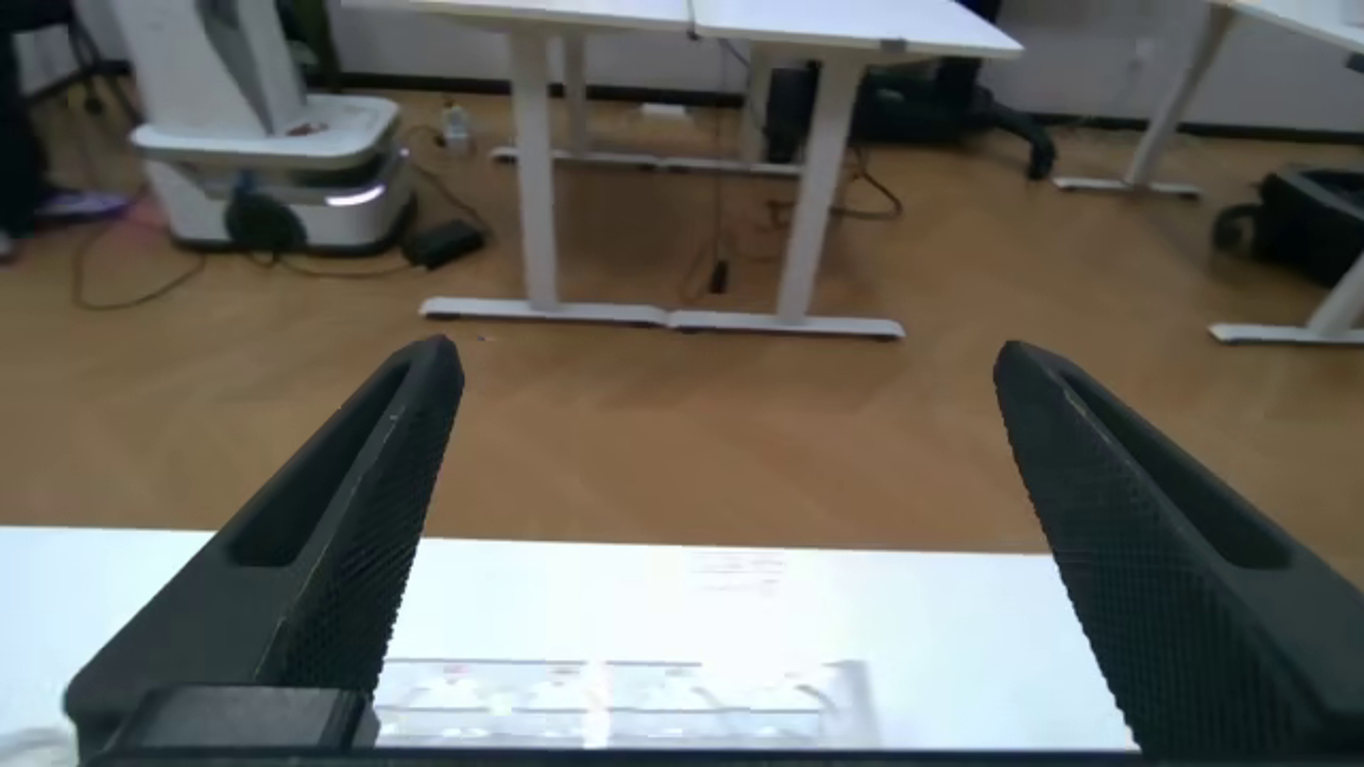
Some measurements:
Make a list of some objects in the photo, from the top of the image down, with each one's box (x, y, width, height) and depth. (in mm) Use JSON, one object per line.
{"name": "white mobile robot base", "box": [115, 0, 301, 256], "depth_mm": 1653}
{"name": "clear plastic bottle", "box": [441, 104, 32, 54], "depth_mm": 2379}
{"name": "black bag", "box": [1213, 168, 151, 120], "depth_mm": 2067}
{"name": "black power adapter", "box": [403, 219, 83, 52], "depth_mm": 1818}
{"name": "white desk", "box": [0, 528, 1132, 222], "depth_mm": 318}
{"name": "clear plastic tray", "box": [375, 658, 503, 90], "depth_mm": 220}

